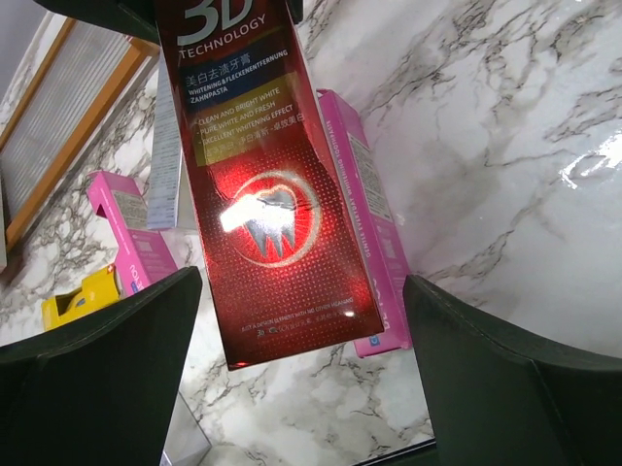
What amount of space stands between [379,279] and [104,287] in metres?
0.281

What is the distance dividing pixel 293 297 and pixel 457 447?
0.210 feet

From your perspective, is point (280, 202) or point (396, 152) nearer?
point (280, 202)

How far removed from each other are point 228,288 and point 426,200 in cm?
14.5

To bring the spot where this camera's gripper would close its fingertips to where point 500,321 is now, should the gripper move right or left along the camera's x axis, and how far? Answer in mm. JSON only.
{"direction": "right", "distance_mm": 53}

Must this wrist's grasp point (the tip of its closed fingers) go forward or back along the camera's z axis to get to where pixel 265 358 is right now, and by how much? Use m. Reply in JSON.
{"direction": "back", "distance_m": 0.021}

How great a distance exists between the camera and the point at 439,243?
22.6 cm

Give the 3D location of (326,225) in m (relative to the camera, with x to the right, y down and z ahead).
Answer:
(0.004, -0.004, 0.131)

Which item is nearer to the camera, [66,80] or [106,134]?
[106,134]

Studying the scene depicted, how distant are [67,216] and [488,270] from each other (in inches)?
19.85

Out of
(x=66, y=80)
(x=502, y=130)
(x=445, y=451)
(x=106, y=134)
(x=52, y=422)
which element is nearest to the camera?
(x=52, y=422)

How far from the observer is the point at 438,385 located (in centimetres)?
10.7

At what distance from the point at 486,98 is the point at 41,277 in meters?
0.576

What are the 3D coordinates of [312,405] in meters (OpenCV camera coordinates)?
(-0.001, 0.117, 0.264)

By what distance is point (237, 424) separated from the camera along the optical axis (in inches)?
11.77

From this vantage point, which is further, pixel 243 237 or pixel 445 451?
pixel 243 237

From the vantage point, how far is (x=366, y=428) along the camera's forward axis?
24.0 cm

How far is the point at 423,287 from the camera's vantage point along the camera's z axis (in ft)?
0.409

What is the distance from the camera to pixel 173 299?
127 millimetres

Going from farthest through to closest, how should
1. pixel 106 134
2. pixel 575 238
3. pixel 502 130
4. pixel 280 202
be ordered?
1. pixel 106 134
2. pixel 502 130
3. pixel 575 238
4. pixel 280 202

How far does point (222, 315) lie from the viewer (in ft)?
0.436

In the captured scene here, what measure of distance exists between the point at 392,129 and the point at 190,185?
0.153 m

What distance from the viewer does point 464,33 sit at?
0.229 meters

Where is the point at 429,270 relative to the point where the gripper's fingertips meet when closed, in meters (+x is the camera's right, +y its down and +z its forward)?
(0.075, 0.001, 0.078)

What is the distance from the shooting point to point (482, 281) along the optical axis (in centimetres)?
21.1

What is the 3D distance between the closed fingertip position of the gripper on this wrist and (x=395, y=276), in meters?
0.077

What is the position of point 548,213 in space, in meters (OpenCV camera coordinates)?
(0.122, -0.013, 0.196)
